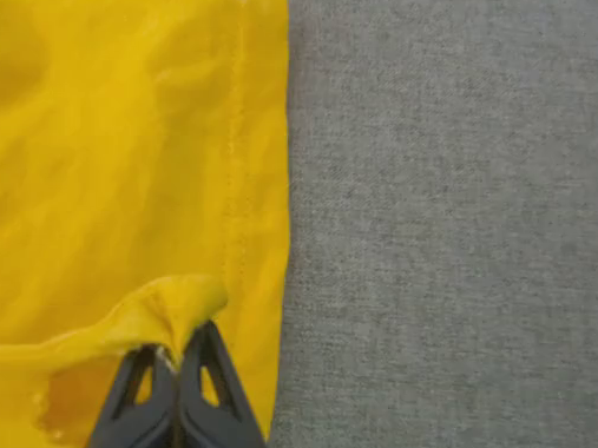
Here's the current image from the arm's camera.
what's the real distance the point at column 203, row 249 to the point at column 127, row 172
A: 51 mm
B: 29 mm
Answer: B: 29 mm
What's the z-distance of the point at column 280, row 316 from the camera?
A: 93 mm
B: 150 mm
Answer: B: 150 mm
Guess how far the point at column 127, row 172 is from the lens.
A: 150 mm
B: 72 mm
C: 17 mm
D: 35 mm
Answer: A: 150 mm
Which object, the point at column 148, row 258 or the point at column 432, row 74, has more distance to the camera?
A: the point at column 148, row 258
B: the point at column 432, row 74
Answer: B: the point at column 432, row 74
